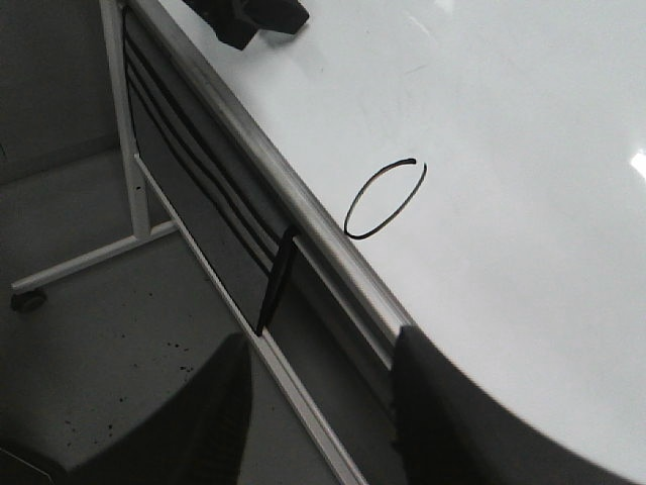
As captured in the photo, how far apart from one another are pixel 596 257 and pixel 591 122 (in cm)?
7.8

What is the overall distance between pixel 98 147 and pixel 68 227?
22.8 cm

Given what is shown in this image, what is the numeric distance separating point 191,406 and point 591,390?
28.7 centimetres

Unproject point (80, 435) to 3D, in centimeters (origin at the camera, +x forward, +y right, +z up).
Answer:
(98.3, -48.6, -40.2)

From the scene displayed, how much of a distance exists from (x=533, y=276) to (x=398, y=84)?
0.16 m

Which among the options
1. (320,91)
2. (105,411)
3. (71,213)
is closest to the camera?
(320,91)

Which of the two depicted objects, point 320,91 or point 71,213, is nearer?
point 320,91

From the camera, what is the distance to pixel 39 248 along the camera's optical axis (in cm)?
117.7

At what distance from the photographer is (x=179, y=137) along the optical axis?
2.122ft

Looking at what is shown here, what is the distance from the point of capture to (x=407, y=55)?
1.151 feet

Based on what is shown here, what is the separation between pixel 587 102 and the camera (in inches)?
11.35

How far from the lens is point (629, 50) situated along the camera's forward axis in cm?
27.5

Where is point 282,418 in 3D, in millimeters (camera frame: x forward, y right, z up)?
(1101, -100, -414)

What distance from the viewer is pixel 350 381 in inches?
44.17

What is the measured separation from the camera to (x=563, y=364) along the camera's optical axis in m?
0.30

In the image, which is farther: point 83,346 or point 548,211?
point 83,346

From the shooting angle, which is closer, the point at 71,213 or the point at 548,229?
the point at 548,229

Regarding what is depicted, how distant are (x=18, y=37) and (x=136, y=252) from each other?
1.701ft

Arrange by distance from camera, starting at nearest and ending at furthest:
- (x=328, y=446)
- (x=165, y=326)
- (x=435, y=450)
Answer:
(x=435, y=450)
(x=328, y=446)
(x=165, y=326)

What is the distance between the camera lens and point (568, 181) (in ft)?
0.97

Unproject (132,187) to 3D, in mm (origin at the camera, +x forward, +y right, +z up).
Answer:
(998, -391, 89)

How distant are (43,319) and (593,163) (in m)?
1.14

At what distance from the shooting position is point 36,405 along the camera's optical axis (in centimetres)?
99.6
